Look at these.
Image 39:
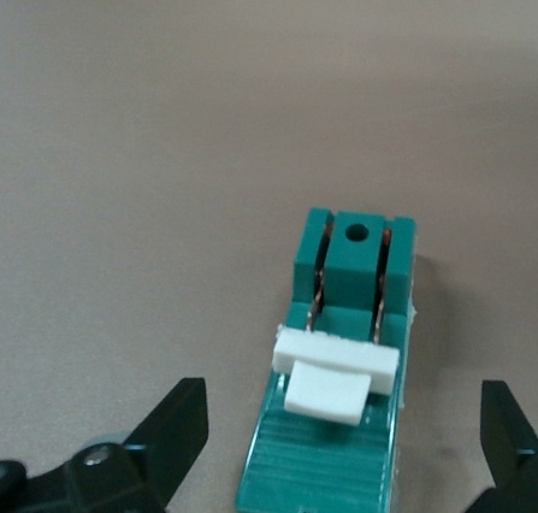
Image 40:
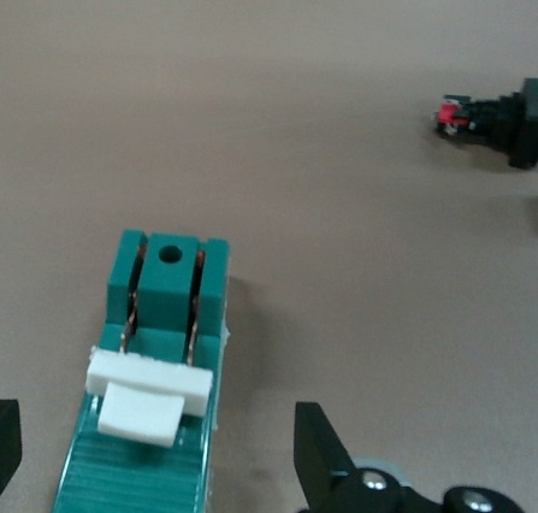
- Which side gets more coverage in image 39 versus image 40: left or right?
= left
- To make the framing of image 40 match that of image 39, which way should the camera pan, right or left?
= left
